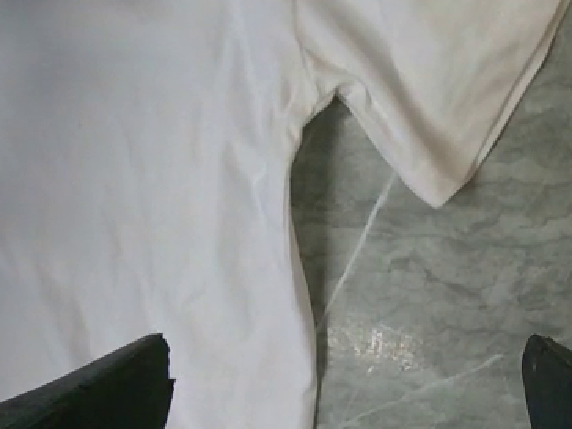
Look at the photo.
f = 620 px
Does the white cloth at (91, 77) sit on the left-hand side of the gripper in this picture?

Yes

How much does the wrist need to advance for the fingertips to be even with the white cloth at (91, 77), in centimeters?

20.9 centimeters

